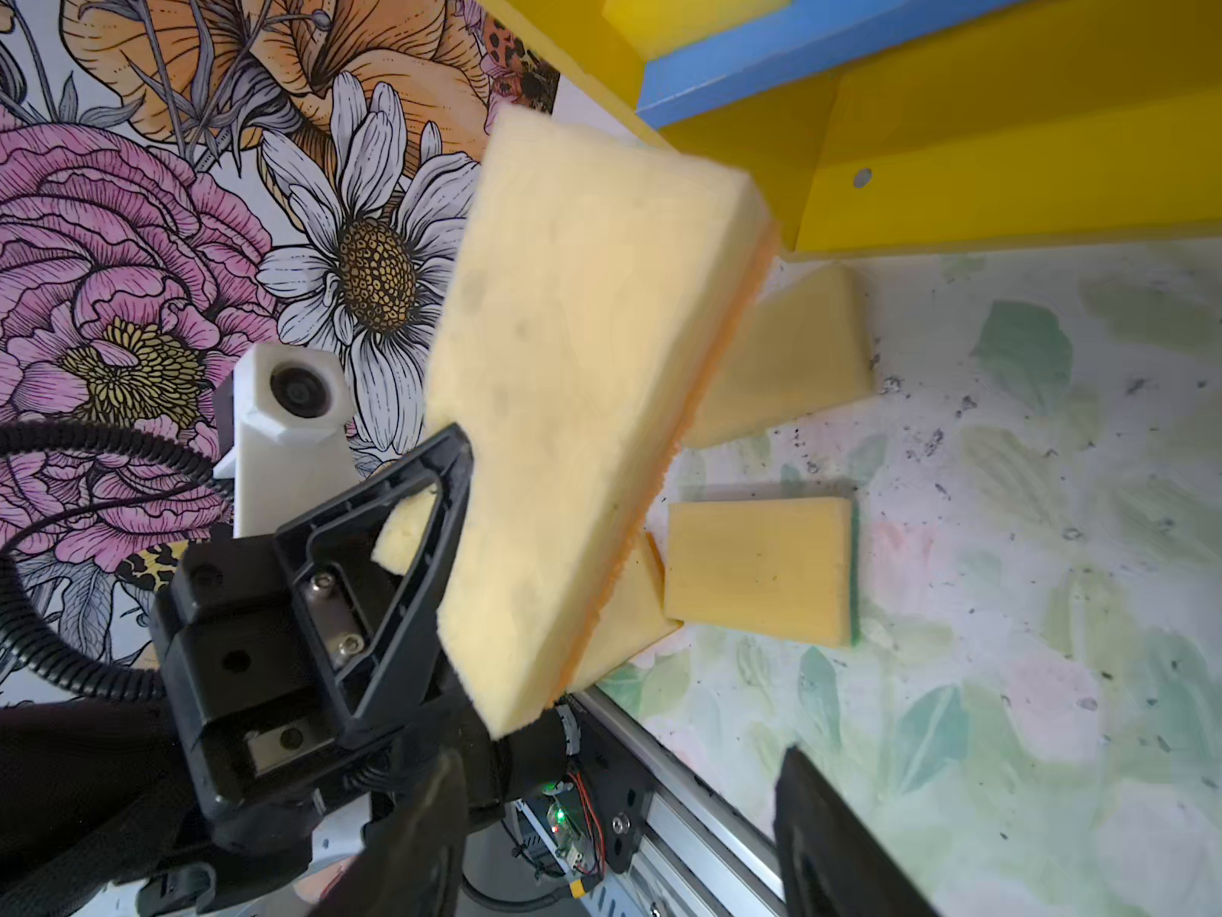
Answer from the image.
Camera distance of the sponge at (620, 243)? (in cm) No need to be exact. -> 9 cm.
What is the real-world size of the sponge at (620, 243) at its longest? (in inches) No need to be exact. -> 5 in.
